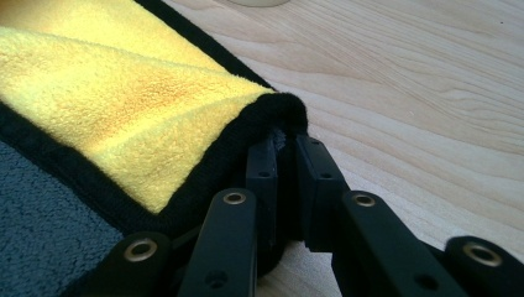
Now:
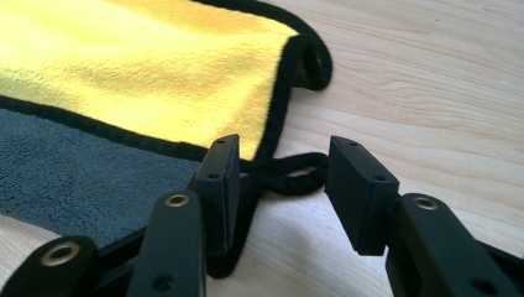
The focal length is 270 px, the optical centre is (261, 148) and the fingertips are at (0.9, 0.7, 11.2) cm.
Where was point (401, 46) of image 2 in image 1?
[462, 48]
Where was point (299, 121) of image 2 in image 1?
[344, 125]
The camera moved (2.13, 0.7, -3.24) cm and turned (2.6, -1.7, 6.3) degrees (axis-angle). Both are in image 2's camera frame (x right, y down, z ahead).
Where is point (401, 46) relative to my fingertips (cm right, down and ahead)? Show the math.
Same point in image 1: (462, 48)
Lens distortion: small
Corrected for the turn = (462, 48) rotated by (-2.6, 1.7, -6.3) degrees = (459, 38)
Disparity in x = 459 - 401 = 58 px
Pixels from centre = 459 - 261 = 198 px
Depth = (focal length * move right - pixels from centre * move ahead) / disparity = (270 * 2.13 - 198 * (-3.24)) / 58 = (575.1 - (-641.52)) / 58 = 1216.62 / 58 = 21.0 cm
Right of the camera = (x - centre x) * depth / focal length = (401 - 261) * 21.0 / 270 = 10.9 cm
Down from the camera = (y - centre y) * depth / focal length = (46 - 148) * 21.0 / 270 = -7.9 cm
Offset = (right, down, depth) - fingertips = (10.9, -7.9, 21.0) - (0.9, 0.7, 11.2) = (10.0, -8.6, 9.8) cm
Between the fingers? no
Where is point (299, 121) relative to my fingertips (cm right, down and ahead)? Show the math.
Same point in image 1: (344, 125)
Lens distortion: small
Corrected for the turn = (344, 125) rotated by (-2.6, 1.7, -6.3) degrees = (350, 128)
Disparity in x = 350 - 299 = 51 px
Pixels from centre = 350 - 261 = 89 px
Depth = (focal length * move right - pixels from centre * move ahead) / disparity = (270 * 2.13 - 89 * (-3.24)) / 51 = (575.1 - (-288.36)) / 51 = 863.46 / 51 = 16.9 cm
Right of the camera = (x - centre x) * depth / focal length = (299 - 261) * 16.9 / 270 = 2.4 cm
Down from the camera = (y - centre y) * depth / focal length = (121 - 148) * 16.9 / 270 = -1.7 cm
Offset = (right, down, depth) - fingertips = (2.4, -1.7, 16.9) - (0.9, 0.7, 11.2) = (1.5, -2.4, 5.7) cm
Between the fingers? no
